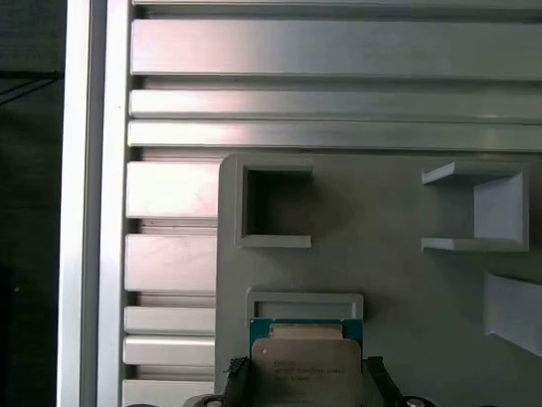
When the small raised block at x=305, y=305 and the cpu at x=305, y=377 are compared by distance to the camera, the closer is the cpu.
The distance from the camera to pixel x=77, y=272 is 217 millimeters.
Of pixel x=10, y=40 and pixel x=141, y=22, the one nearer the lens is pixel x=141, y=22.
